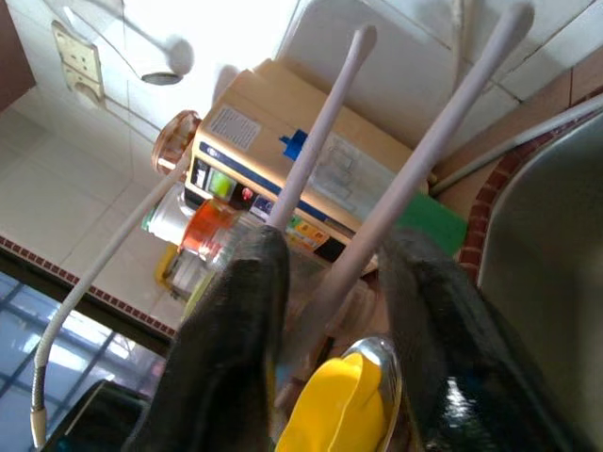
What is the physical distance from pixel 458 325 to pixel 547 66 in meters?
0.422

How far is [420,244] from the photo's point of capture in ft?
0.270

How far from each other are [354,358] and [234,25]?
1.444 ft

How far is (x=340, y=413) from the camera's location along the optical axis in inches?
14.14

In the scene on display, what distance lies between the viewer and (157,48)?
1.929 feet

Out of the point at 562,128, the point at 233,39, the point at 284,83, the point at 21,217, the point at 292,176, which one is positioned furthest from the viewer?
the point at 21,217

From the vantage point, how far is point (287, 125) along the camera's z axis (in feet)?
1.413

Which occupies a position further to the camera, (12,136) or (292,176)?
(12,136)

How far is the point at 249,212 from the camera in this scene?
0.486 metres

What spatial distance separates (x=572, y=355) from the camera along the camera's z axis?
340mm

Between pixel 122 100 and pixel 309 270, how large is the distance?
54.0 centimetres

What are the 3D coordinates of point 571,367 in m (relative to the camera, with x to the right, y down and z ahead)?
(0.238, 0.129, 0.333)

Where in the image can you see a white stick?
(425,159)

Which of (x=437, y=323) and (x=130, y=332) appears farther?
(x=130, y=332)

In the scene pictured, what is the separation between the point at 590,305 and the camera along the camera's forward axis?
0.363m

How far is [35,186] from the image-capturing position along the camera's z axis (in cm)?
93.6

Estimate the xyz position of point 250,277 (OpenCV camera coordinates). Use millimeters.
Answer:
(-10, 10, 70)

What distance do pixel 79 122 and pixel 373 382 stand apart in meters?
0.914
